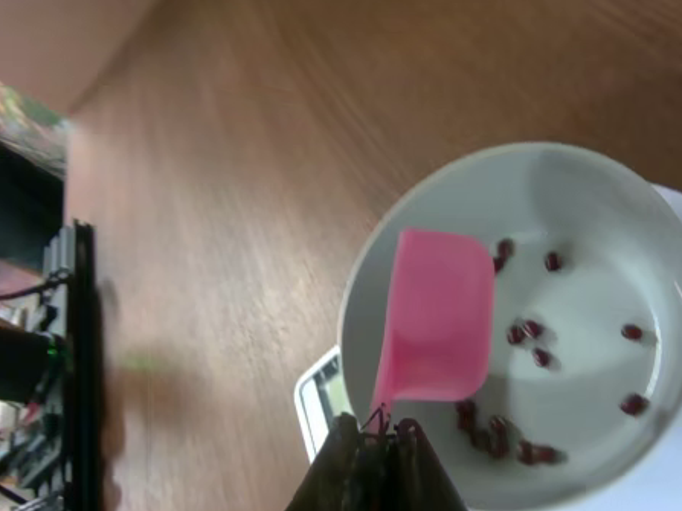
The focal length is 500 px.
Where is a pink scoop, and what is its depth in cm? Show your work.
Pixel: (432, 369)
Opposite edges: (427, 400), (453, 233)
Apparent size = sqrt((453 - 427)^2 + (400 - 233)^2) = 169 px
Actual size ≈ 4.8 cm
Depth = focal length * actual size / apparent size = 500 * 4.8 / 169 = 14.2 cm
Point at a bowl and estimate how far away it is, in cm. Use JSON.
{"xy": [545, 194], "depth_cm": 18.4}
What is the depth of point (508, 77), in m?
0.301
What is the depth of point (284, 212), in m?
0.381
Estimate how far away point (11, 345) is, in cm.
42.0
